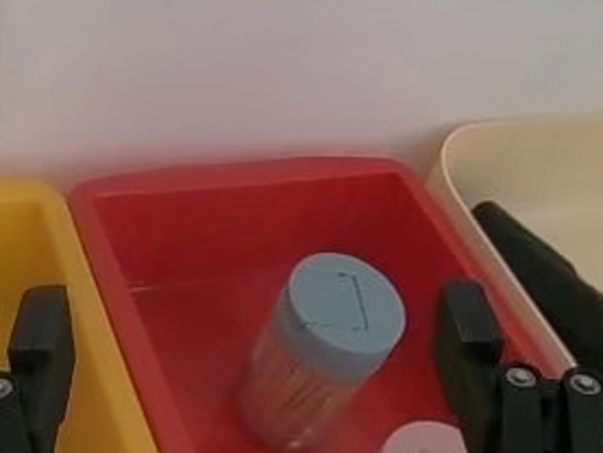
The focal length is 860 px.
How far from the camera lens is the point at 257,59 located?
379mm

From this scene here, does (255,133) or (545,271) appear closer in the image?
(255,133)

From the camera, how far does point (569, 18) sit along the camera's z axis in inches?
17.76

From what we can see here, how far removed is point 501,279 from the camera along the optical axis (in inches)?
15.62

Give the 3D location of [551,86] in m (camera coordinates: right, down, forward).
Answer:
(0.139, -0.078, 0.488)

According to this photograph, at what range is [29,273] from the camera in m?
0.35

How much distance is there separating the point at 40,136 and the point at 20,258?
0.05m

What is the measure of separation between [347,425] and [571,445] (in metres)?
0.27

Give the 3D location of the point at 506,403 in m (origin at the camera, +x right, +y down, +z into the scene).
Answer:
(0.034, 0.030, 0.147)

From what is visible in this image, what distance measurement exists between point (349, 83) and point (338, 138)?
0.04m

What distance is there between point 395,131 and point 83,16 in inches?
7.45

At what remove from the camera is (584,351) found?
1.428 ft

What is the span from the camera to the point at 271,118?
1.340 feet

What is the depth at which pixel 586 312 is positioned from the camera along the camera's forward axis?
0.44 m

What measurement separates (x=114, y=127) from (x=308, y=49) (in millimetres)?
93

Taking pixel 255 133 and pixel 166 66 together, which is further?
pixel 255 133

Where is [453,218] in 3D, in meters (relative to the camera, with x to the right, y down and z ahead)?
(0.074, -0.004, 0.424)

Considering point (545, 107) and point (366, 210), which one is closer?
point (366, 210)

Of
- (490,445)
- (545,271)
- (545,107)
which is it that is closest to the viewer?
(490,445)

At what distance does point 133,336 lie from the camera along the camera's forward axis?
0.31 m

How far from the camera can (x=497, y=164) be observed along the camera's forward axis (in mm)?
503

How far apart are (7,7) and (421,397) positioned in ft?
0.85

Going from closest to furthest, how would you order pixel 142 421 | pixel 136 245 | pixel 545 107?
1. pixel 142 421
2. pixel 136 245
3. pixel 545 107
